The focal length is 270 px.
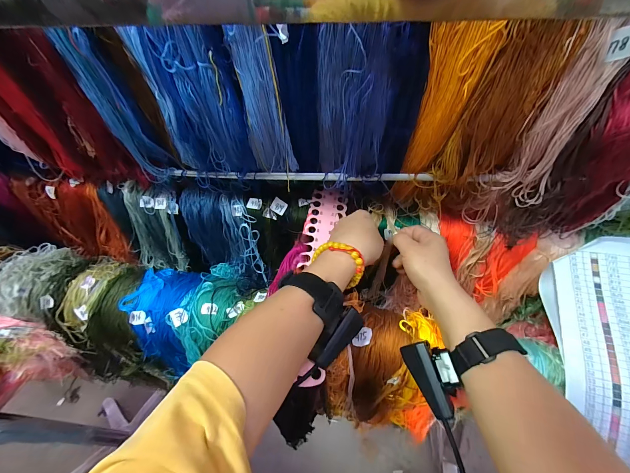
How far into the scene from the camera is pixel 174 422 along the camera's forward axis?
0.521 ft

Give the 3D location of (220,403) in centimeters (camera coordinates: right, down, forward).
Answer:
(-5.9, 10.5, 17.2)

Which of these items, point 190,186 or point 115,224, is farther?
point 115,224

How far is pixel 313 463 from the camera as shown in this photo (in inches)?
43.59

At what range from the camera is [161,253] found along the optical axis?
1.809ft

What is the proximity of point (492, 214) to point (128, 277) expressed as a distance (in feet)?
1.689

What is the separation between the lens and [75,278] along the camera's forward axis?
412mm

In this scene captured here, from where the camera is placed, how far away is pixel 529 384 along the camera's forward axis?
0.225 m

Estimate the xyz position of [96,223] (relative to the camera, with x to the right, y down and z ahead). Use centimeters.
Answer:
(-41.5, -2.6, 52.0)

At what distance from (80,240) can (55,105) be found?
30.1 cm

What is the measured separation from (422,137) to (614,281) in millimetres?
288

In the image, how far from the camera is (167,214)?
0.467 meters

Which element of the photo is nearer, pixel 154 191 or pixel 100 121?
pixel 100 121

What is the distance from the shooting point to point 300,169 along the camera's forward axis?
0.369 metres

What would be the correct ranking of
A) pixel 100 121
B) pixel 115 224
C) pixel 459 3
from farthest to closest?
pixel 115 224 → pixel 459 3 → pixel 100 121

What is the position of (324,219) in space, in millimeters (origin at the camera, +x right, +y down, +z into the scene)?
(14, -27, 416)

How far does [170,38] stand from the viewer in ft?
0.844

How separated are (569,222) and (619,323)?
0.396ft

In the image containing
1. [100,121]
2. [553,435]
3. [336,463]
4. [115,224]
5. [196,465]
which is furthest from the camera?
[336,463]

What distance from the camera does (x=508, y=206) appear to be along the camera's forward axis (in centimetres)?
31.6

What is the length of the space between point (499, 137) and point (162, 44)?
33.6 centimetres

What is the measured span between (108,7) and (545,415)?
149.2cm
